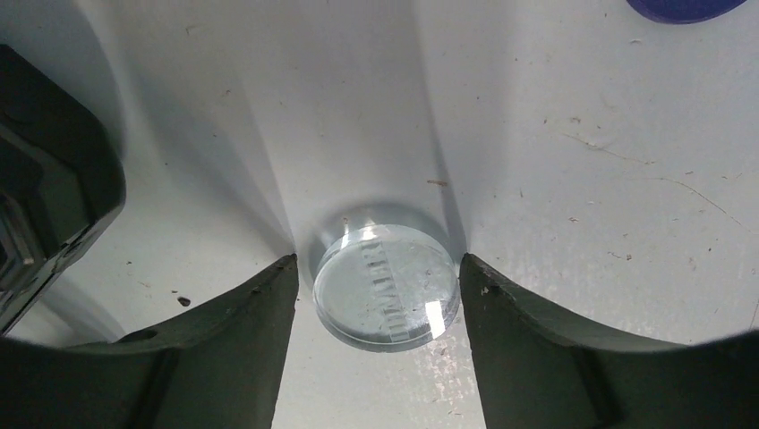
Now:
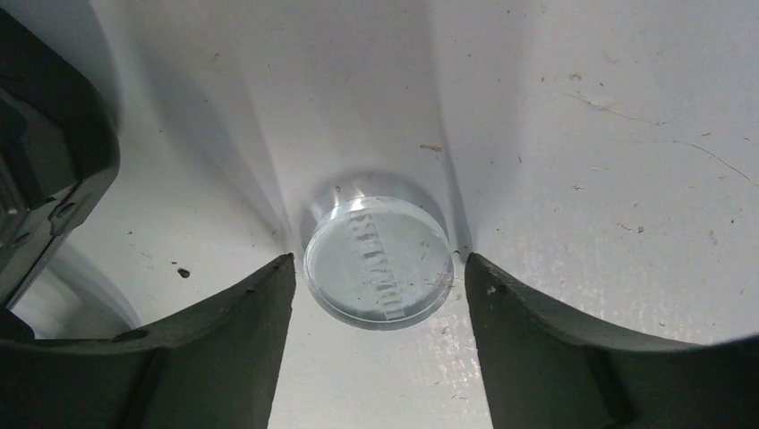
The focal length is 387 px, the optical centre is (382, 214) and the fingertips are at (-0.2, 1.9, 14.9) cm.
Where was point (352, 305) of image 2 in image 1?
[358, 328]
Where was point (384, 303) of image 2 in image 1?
[389, 326]
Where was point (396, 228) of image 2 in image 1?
[405, 256]
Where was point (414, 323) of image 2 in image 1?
[418, 345]
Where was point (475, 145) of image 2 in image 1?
[480, 180]
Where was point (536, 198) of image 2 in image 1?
[535, 229]
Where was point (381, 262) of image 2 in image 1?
[389, 288]
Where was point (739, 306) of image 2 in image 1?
[713, 324]
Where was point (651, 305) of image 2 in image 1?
[635, 324]
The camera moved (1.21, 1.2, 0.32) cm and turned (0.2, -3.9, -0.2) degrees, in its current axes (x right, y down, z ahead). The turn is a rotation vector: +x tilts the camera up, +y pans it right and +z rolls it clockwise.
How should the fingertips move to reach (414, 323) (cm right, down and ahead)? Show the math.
In image 1: (418, 345)
Lens distortion: small
With the camera's turn undone = (418, 345) rotated by (-0.2, 3.9, 0.2) degrees = (444, 348)
Shift in x = 444 - 414 = 30 px
Pixels from centre = 444 - 382 = 62 px
Depth = (focal length * move right - pixels from centre * move ahead) / shift = (387 * 1.21 - 62 * 0.32) / 30 = (468.27 - 19.84) / 30 = 448.43 / 30 = 14.9 cm
Right of the camera = (x - centre x) * depth / focal length = (414 - 382) * 14.9 / 387 = 1.2 cm
Down from the camera = (y - centre y) * depth / focal length = (323 - 214) * 14.9 / 387 = 4.2 cm
From the fingertips = (right, down, depth) - fingertips = (1.2, 4.2, 14.9) - (-0.2, 1.9, 14.9) = (1.4, 2.3, 0.0) cm
Would closing now pinch that exact spot? maybe
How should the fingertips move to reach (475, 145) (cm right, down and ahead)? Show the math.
In image 1: (480, 180)
Lens distortion: small
With the camera's turn undone = (480, 180) rotated by (-0.2, 3.9, 0.2) degrees = (509, 181)
Shift in y = 181 - 145 = 36 px
Pixels from centre = 181 - 214 = -33 px
Depth = (focal length * move down - pixels from centre * move ahead) / shift = (387 * 1.2 - (-33) * 0.32) / 36 = (464.4 - (-10.56)) / 36 = 474.96 / 36 = 13.2 cm
Right of the camera = (x - centre x) * depth / focal length = (475 - 382) * 13.2 / 387 = 3.2 cm
Down from the camera = (y - centre y) * depth / focal length = (145 - 214) * 13.2 / 387 = -2.4 cm
From the fingertips = (right, down, depth) - fingertips = (3.2, -2.4, 13.2) - (-0.2, 1.9, 14.9) = (3.4, -4.3, -1.7) cm
Would closing now pinch that exact spot? no
